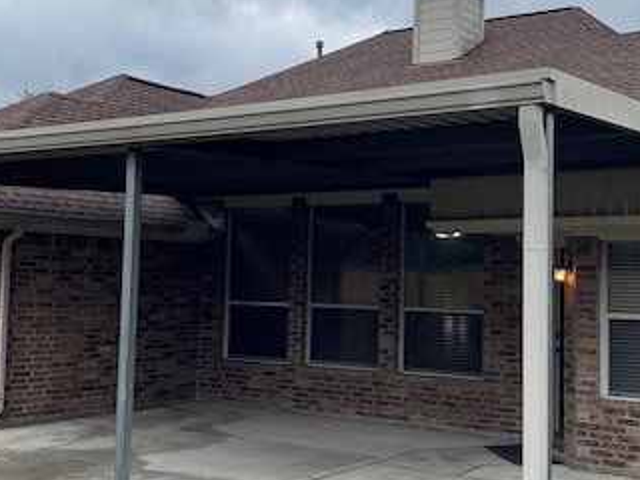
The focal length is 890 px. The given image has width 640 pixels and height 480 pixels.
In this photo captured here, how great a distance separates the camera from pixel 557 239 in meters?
7.62

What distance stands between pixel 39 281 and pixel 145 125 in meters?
5.05

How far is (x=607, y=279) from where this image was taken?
7318mm

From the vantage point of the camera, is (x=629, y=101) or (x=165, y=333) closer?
(x=629, y=101)

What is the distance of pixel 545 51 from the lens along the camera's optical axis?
9.96 m

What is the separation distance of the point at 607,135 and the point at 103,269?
6935 mm

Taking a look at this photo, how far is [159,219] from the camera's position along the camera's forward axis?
36.0ft

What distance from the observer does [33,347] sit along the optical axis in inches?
391

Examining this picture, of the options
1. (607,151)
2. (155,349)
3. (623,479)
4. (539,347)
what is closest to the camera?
(539,347)

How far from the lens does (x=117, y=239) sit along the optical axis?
10665 mm

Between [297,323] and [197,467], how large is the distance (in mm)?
3176

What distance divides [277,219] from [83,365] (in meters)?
2.82

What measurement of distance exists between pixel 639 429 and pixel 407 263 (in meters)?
3.40

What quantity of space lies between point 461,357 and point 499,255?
1189 millimetres

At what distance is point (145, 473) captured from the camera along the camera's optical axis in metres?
7.46

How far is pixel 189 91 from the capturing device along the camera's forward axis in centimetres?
1299

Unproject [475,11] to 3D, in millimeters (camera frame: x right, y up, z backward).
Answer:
(1871, 2764, -10557)

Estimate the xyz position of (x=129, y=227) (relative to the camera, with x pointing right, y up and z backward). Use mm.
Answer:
(-1240, 88, -5889)

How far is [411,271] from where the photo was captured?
32.2 ft

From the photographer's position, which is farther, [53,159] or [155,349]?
[155,349]

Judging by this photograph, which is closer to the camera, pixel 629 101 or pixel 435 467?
pixel 629 101

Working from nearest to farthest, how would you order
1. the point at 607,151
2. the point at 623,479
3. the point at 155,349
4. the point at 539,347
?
the point at 539,347
the point at 607,151
the point at 623,479
the point at 155,349

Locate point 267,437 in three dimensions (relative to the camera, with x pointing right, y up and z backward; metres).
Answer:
(-0.52, -1.96, -9.01)
